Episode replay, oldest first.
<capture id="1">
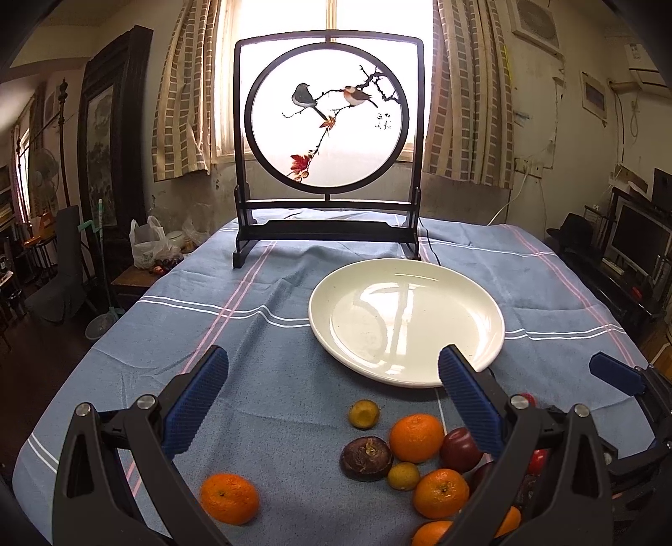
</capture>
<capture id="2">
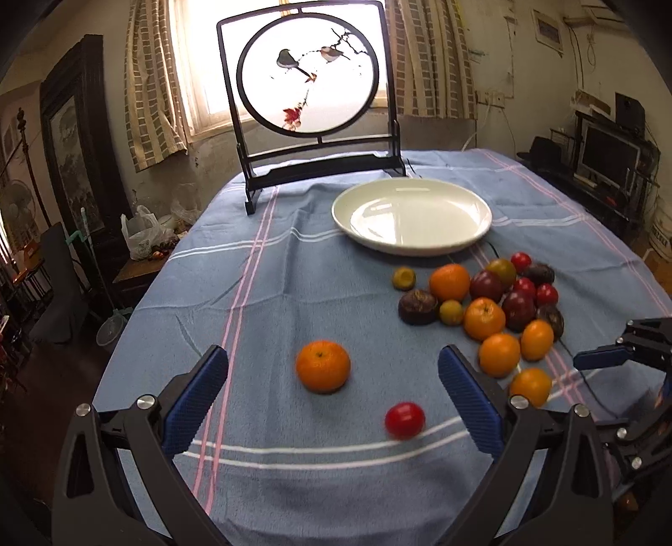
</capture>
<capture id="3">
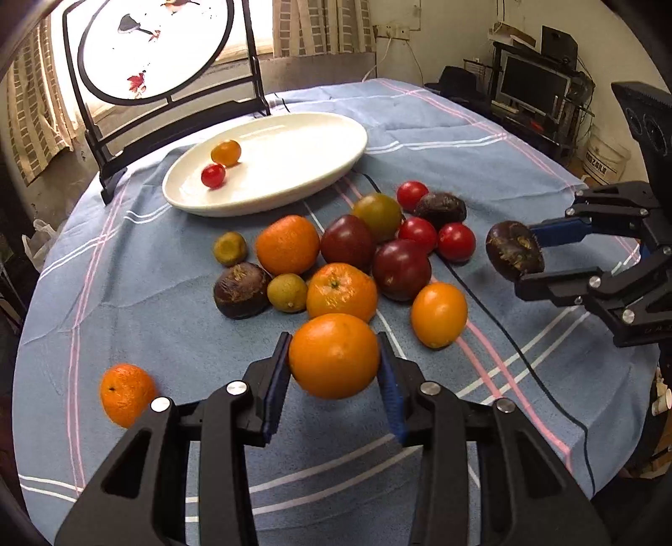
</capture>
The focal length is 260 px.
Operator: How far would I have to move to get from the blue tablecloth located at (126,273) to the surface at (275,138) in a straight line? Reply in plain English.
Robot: The distance of the blue tablecloth located at (126,273) from the surface at (275,138) is about 278 millimeters.
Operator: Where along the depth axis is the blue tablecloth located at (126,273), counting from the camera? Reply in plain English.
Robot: Along the camera's viewing axis, the blue tablecloth located at (126,273) is 197 millimeters out.
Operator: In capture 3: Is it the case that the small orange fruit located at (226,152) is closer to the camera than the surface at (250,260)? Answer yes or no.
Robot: no
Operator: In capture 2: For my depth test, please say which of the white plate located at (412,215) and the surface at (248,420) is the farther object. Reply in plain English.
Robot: For the white plate located at (412,215) versus the surface at (248,420), the deeper object is the white plate located at (412,215).
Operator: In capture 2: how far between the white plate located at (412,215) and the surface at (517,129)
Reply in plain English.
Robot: Straight-line distance, the white plate located at (412,215) to the surface at (517,129): 1337 millimeters.
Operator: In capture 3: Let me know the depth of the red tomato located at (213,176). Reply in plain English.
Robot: The red tomato located at (213,176) is at a depth of 256 millimeters.
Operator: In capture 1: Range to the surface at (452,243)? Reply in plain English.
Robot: From the lens, the surface at (452,243) is about 574 millimeters away.
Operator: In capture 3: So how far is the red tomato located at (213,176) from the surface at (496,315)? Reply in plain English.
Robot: The estimated distance from the surface at (496,315) to the red tomato located at (213,176) is 306 millimeters.
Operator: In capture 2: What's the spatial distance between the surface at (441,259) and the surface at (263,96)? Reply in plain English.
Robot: The estimated distance from the surface at (263,96) to the surface at (441,259) is 459 millimeters.
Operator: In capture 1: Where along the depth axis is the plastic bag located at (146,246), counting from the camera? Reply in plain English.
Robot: The depth of the plastic bag located at (146,246) is 960 millimeters.
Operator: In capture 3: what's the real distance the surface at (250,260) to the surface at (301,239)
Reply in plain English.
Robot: In the real scene, the surface at (250,260) and the surface at (301,239) are separated by 55 millimeters, point to point.
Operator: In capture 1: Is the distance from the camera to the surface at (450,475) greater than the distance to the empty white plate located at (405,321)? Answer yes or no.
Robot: no
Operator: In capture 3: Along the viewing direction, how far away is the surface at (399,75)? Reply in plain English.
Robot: The scene depth at the surface at (399,75) is 992 millimeters.
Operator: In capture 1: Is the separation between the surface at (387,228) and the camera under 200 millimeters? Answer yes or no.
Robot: no
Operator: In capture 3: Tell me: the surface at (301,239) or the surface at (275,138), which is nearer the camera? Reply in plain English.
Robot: Of the surface at (301,239) and the surface at (275,138), the shallower in depth is the surface at (301,239).
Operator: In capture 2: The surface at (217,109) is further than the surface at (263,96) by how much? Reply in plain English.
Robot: The front-to-back separation from the surface at (263,96) back to the surface at (217,109) is 617 millimeters.
